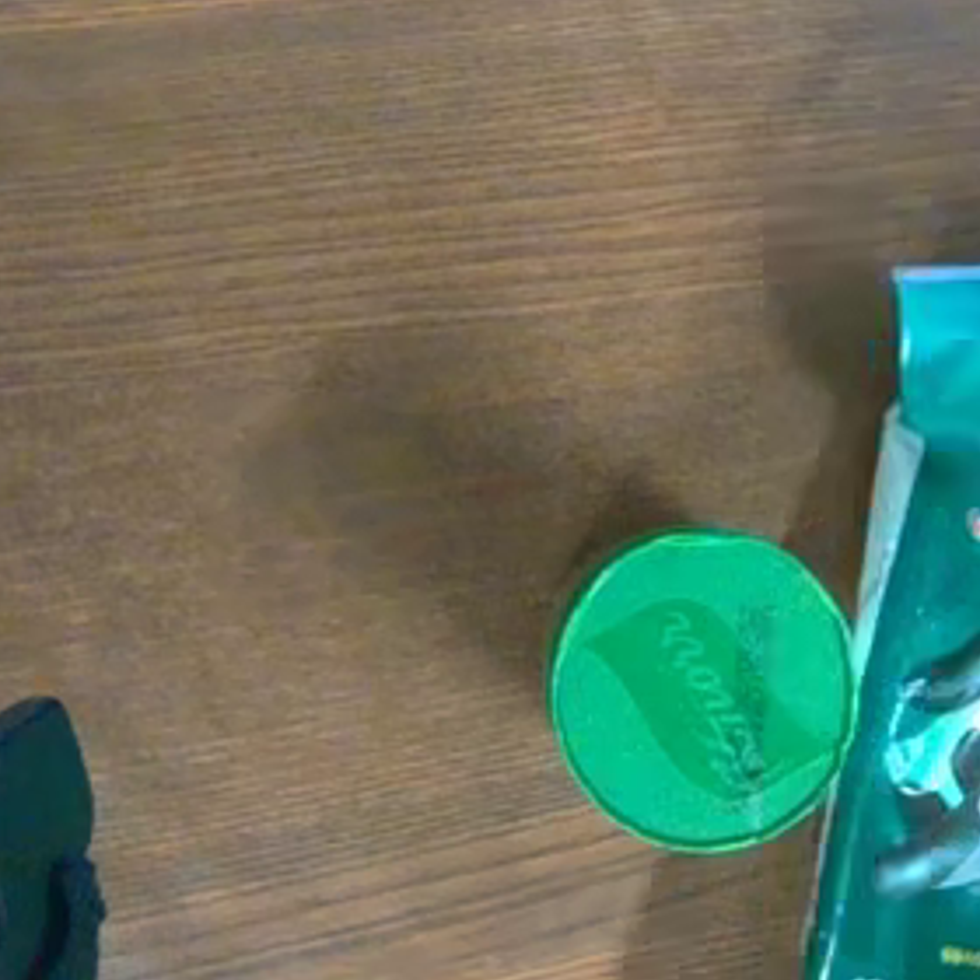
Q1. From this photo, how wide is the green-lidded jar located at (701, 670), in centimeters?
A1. About 6.5 centimeters.

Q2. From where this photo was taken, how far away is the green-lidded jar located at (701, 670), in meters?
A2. About 0.243 meters.

